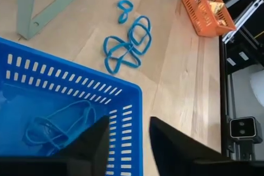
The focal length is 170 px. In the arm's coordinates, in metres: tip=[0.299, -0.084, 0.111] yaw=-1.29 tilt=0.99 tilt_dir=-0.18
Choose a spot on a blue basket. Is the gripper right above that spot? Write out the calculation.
Blue basket: at (11, 107)
Going straight down, the gripper lands at: (66, 150)
Offset right in the image ≈ -0.064 m
Offset up in the image ≈ 0.036 m
Image right, in the arm's axes = (cos(yaw), sin(yaw)) = (cos(-1.29), sin(-1.29)) = (0.277, -0.961)
Image up, in the arm's axes = (-sin(yaw), cos(yaw)) = (0.961, 0.277)
Move = offset right * image right + offset up * image up = -0.064 * (0.277, -0.961) + 0.036 * (0.961, 0.277) = (0.017, 0.071) m
Target = tip + move = (0.299, -0.084) + (0.017, 0.071) = (0.316, -0.013) m
Length of the move = sqrt(0.017^2 + 0.071^2) = 0.073 m
Lined up (within 0.02 m)? 0.073 >= 0.02, so no
